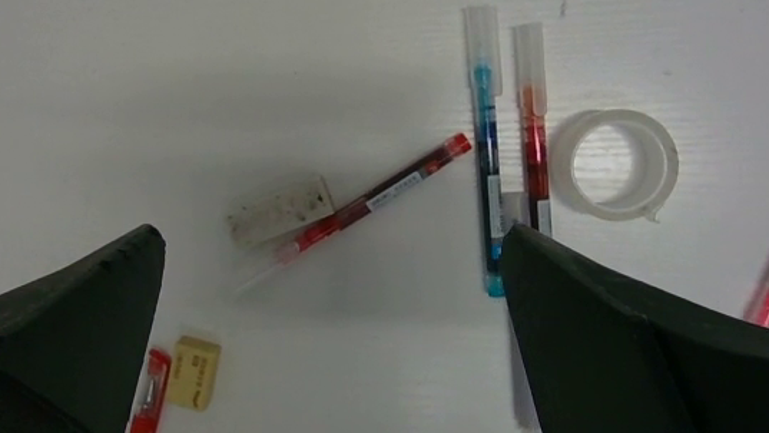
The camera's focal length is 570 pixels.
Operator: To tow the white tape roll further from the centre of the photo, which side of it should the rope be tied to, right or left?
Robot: Right.
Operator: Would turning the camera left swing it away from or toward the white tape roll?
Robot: Away from.
